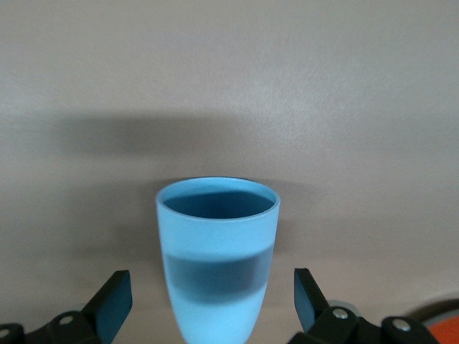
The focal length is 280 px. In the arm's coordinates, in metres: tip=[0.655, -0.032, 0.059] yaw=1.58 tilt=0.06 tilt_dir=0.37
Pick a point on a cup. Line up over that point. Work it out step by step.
Cup: at (217, 236)
Where the gripper would land: (213, 274)
Offset right in the image ≈ 0.003 m
Offset up in the image ≈ 0.026 m
Image right, in the arm's axes = (cos(yaw), sin(yaw)) = (cos(1.58), sin(1.58)) = (-0.009, 1.000)
Image up, in the arm's axes = (-sin(yaw), cos(yaw)) = (-1.000, -0.009)
Move = offset right · image right + offset up · image up = 0.003 · (-0.009, 1.000) + 0.026 · (-1.000, -0.009) = (-0.026, 0.003) m
New position = tip + move = (0.655, -0.032) + (-0.026, 0.003) = (0.629, -0.029) m
Distance to move = √((-0.026)² + 0.003²) = 0.026 m
Lined up to begin with (within 0.02 m)? 0.026 ≥ 0.02, so no
